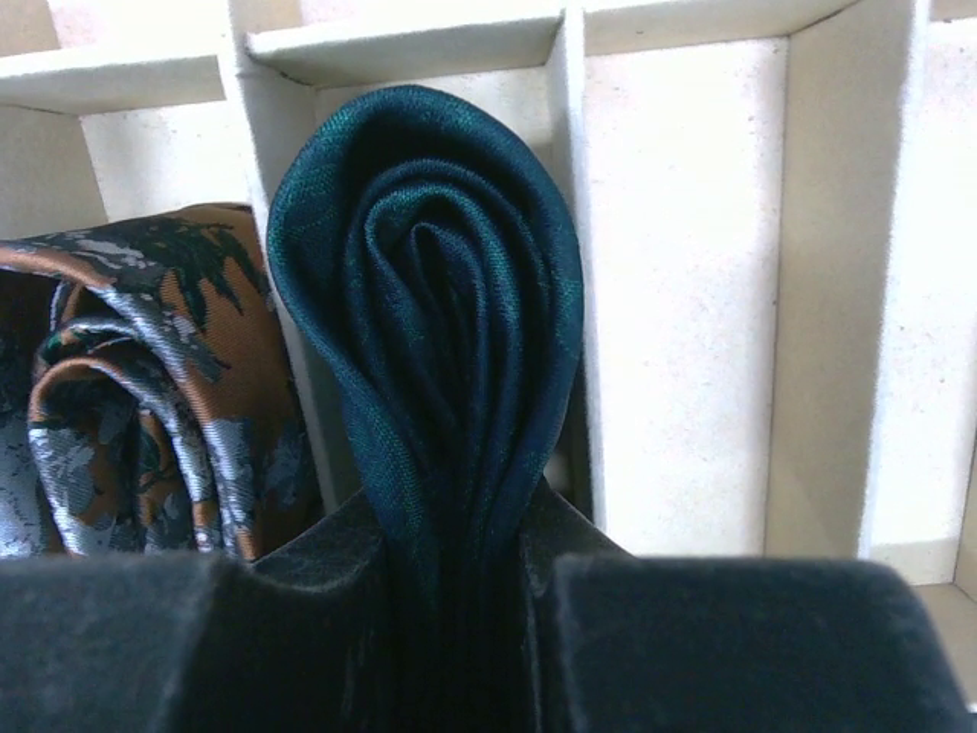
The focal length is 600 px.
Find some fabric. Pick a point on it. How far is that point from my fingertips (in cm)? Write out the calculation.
Where the fingertips would meet: at (469, 449), depth ≈ 14.9 cm
Fabric: at (425, 252), depth ≈ 8.9 cm
Forward = object depth - fingertip depth = 8.9 - 14.9 = -6.0 cm
Right of the fingertips ≈ -0.4 cm
Down from the fingertips ≈ -3.7 cm
Straight-line distance = √(forward² + right² + down²) = √((-6.0)² + (-0.4)² + (-3.7)²) = 7.1 cm
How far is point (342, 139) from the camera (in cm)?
8.6
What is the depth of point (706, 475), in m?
0.18
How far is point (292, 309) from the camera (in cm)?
8.4
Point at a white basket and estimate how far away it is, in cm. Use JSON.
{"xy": [760, 161], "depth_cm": 14.9}
